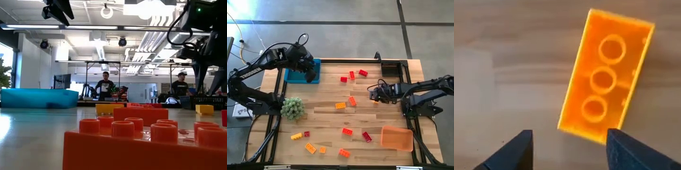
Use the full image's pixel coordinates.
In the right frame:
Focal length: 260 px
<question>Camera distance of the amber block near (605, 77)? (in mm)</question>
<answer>Seen from the camera, the amber block near (605, 77) lies at a depth of 136 millimetres.</answer>
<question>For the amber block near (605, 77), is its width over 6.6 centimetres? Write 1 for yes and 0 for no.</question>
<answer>0</answer>
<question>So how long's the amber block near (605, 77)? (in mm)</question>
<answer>At its longest, the amber block near (605, 77) measures roughly 65 millimetres.</answer>
